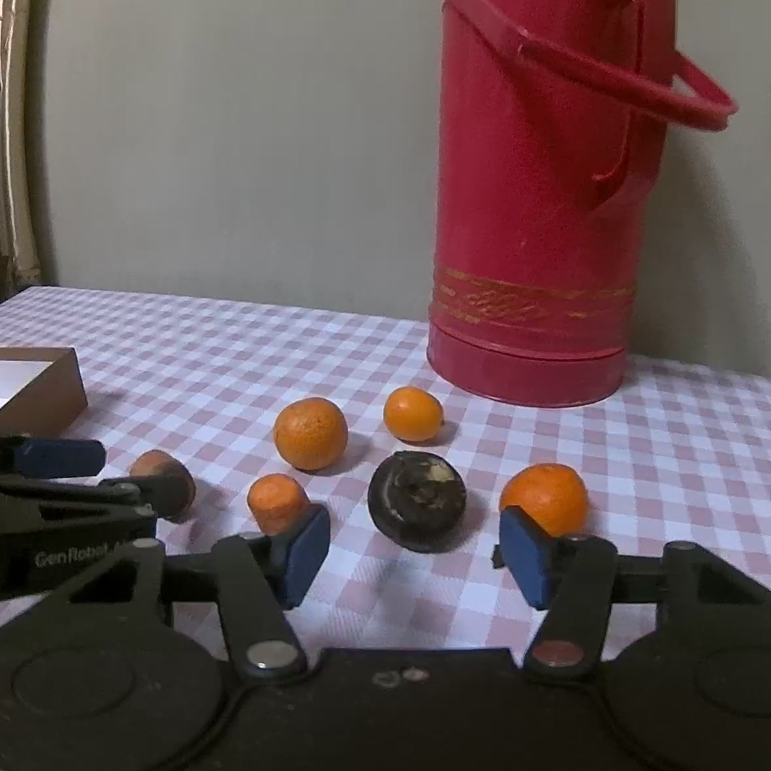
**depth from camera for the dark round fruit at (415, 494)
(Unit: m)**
The depth is 0.20 m.

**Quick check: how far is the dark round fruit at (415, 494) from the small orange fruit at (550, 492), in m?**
It's about 0.05 m.

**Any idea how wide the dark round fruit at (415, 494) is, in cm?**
4 cm wide.

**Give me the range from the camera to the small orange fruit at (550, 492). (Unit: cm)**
I'd say 19 cm.

